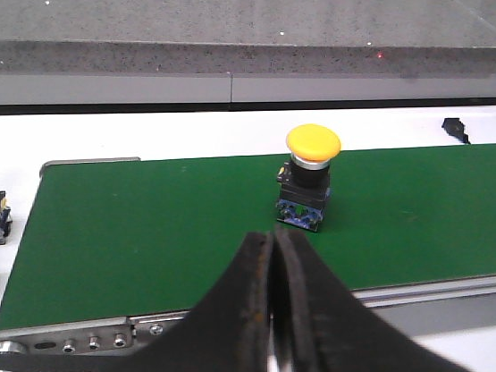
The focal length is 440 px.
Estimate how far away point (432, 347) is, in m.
0.35
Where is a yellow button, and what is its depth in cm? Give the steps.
Location: (312, 142)
Edges: (287, 143), (340, 143)
Size in the image = 340 - 287 = 53 px
Physical size ≈ 3.8 cm
Depth = focal length * physical size / size in the image = 440 * 3.8 / 53 = 31.5 cm
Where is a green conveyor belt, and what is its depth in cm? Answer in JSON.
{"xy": [125, 237], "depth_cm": 32.1}
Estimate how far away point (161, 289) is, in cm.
29.0
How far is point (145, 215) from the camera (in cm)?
34.0
